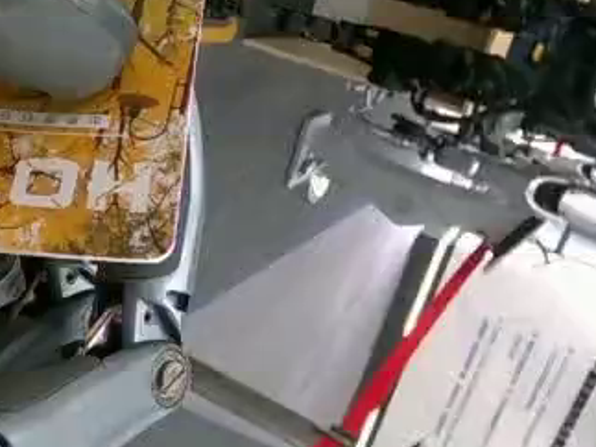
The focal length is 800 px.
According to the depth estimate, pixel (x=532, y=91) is 1.99m from the camera.
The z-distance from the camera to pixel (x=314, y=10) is 2.22m.
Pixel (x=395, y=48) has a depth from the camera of 2.10m.
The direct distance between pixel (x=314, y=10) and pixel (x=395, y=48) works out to 0.27m.
